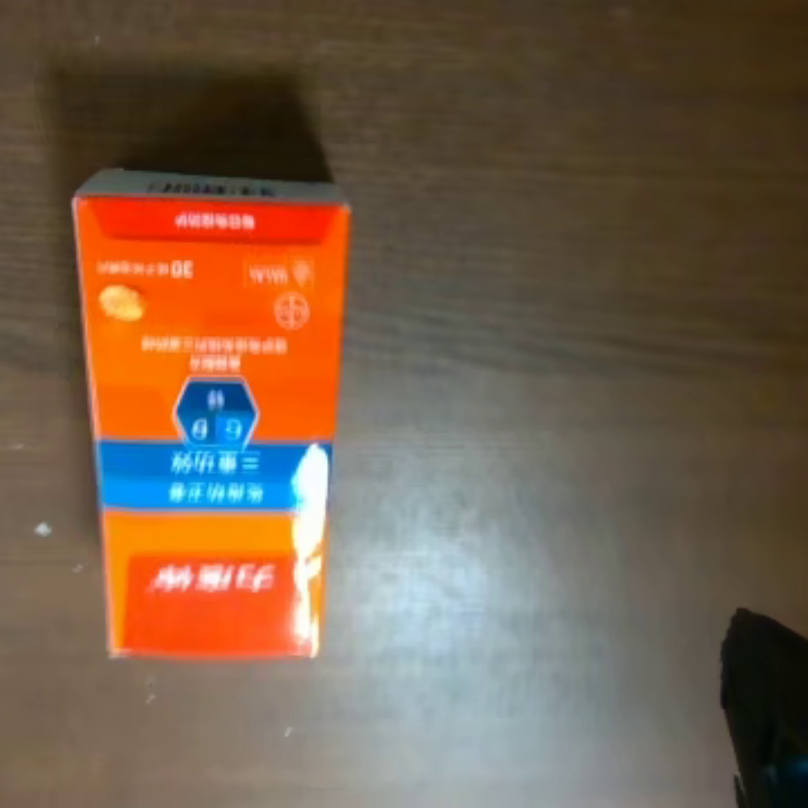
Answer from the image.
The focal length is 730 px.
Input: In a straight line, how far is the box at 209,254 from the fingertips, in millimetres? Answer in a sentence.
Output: The gap from the gripper tips to the box at 209,254 is around 115 mm.
